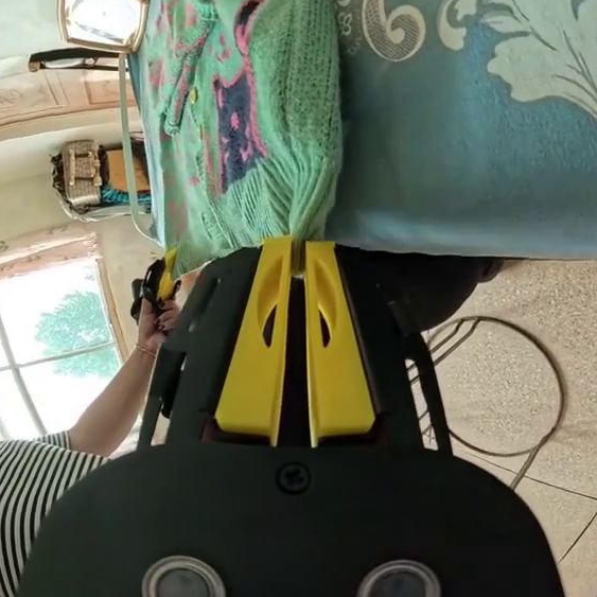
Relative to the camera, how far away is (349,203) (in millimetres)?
215

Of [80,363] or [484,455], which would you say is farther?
[80,363]

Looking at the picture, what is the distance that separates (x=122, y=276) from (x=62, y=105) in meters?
2.211

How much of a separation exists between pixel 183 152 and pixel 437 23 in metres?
0.589

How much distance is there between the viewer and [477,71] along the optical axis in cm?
9.9

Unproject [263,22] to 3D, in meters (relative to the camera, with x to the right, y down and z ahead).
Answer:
(-0.028, -0.216, 0.168)

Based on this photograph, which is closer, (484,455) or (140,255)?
(484,455)

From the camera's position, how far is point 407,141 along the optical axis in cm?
15.2

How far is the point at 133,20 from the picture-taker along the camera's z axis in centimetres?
79.3

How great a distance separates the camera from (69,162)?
6.857 feet

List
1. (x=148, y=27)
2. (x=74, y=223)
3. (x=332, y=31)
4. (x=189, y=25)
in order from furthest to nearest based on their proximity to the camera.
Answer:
(x=74, y=223), (x=148, y=27), (x=189, y=25), (x=332, y=31)

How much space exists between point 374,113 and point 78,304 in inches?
168.32

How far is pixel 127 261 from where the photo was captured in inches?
132.71

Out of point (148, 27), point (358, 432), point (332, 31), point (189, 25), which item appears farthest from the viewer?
point (148, 27)

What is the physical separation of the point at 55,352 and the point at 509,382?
4666 millimetres

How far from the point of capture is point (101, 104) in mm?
1782

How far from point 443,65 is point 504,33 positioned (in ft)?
0.126

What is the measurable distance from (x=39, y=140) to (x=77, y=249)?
147.4 cm

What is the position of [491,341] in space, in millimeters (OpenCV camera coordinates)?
(556, 144, 759)

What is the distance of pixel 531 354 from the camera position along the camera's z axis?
0.657 metres

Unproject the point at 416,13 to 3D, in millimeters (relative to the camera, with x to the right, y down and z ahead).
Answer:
(69, -157, 108)

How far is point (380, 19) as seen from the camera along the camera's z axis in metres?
0.128
